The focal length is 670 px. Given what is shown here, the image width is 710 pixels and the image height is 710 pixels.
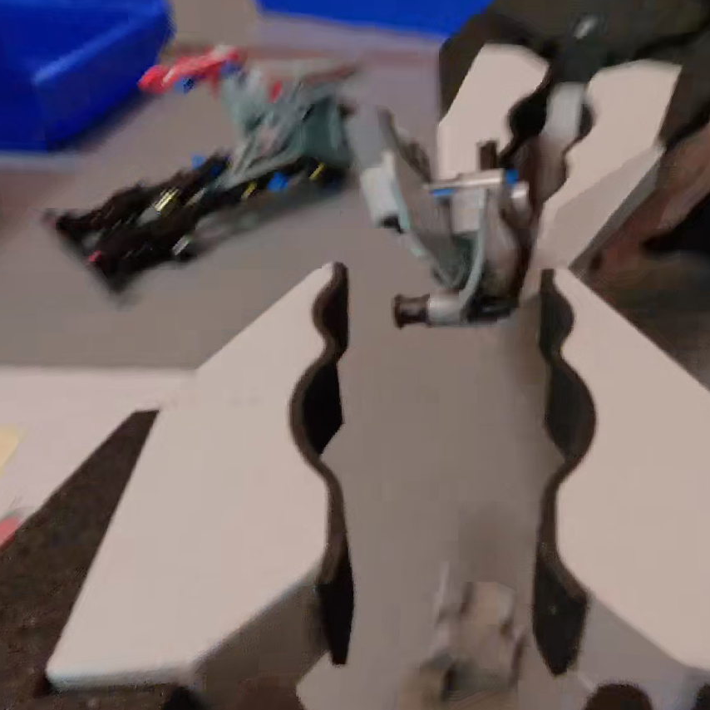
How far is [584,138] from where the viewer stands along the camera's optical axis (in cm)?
19.9

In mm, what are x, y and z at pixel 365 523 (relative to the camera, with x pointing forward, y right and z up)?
(235, 6, -57)

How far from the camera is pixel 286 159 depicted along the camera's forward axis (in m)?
0.39

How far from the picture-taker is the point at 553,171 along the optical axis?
0.23 m

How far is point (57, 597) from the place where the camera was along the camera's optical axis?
0.245 feet

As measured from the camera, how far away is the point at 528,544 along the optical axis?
0.22 m

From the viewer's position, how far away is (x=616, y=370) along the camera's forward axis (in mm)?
98

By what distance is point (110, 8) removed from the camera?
0.59 meters

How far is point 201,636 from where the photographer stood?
69 mm

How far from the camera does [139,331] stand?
328mm

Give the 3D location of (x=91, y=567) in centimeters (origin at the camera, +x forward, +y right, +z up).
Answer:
(7.8, -2.7, -2.3)
